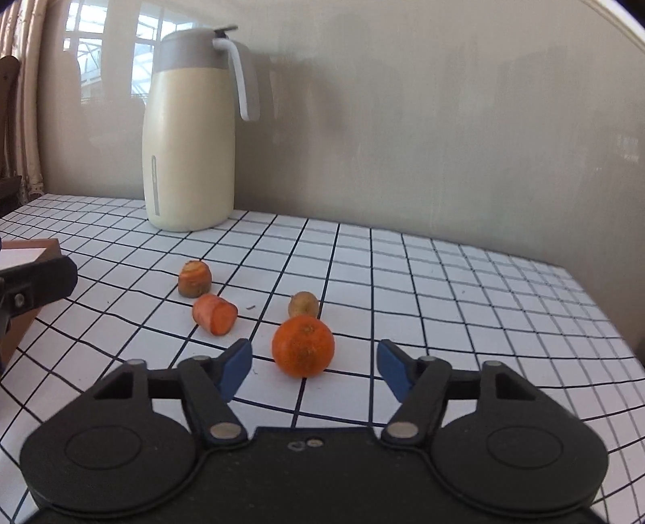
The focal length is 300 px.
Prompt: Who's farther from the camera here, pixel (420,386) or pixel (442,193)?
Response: pixel (442,193)

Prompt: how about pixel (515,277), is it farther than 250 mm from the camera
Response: yep

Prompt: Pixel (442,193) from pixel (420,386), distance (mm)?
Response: 434 mm

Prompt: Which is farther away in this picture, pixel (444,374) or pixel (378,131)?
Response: pixel (378,131)

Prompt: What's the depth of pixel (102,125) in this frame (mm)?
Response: 457 mm

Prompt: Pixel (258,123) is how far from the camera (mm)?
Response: 431 mm

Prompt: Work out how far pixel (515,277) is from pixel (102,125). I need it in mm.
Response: 809 mm

